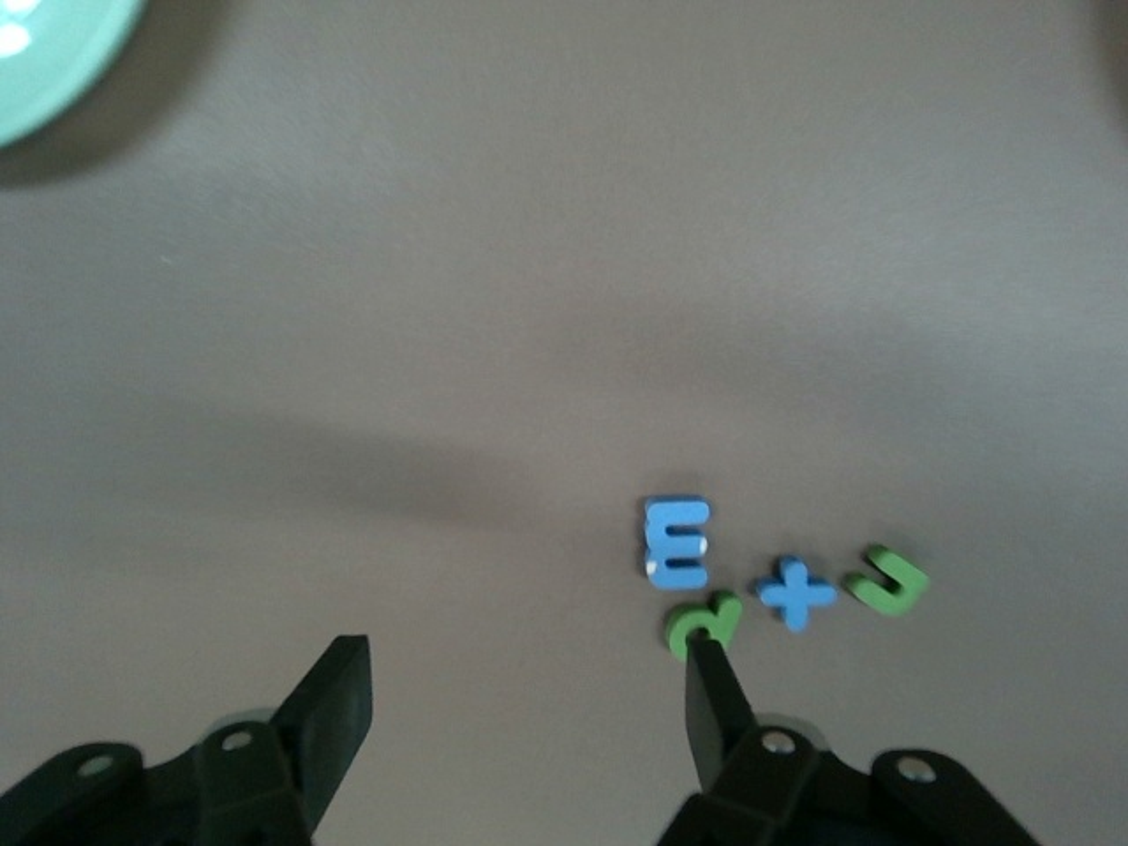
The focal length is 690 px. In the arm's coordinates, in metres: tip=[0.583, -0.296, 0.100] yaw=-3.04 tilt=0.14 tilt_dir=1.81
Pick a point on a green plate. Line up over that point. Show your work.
Green plate: at (57, 43)
Spot straight below the gripper: (537, 526)
Offset right in the image ≈ -0.140 m
Offset up in the image ≈ 0.170 m
Image right, in the arm's axes = (cos(yaw), sin(yaw)) = (cos(-3.04), sin(-3.04)) = (-0.995, -0.101)
Image up, in the arm's axes = (-sin(yaw), cos(yaw)) = (0.101, -0.995)
Move = offset right × image right + offset up × image up = -0.140 × (-0.995, -0.101) + 0.170 × (0.101, -0.995) = (0.156, -0.155) m
New position = tip + move = (0.583, -0.296) + (0.156, -0.155) = (0.739, -0.451) m
Distance to move = √(0.156² + (-0.155)²) = 0.220 m
Lined up to begin with (within 0.02 m)? 0.220 ≥ 0.02, so no
